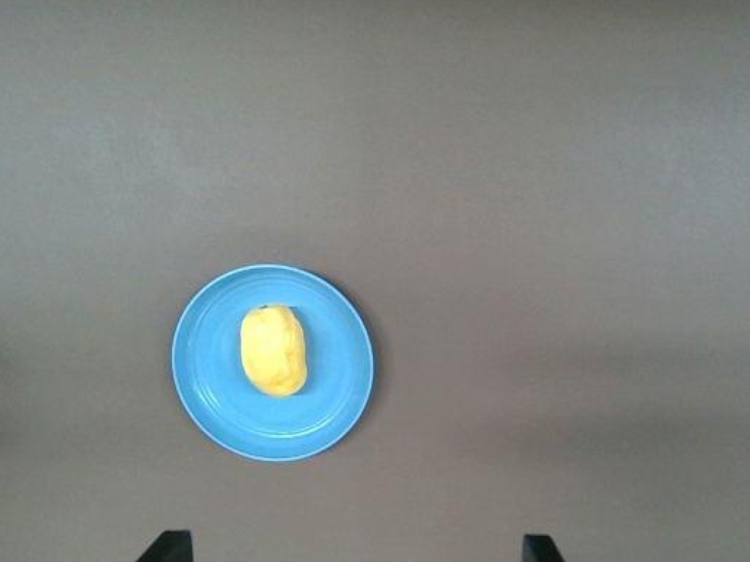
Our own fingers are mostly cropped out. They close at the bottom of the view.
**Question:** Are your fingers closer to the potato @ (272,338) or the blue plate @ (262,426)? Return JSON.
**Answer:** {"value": "potato"}

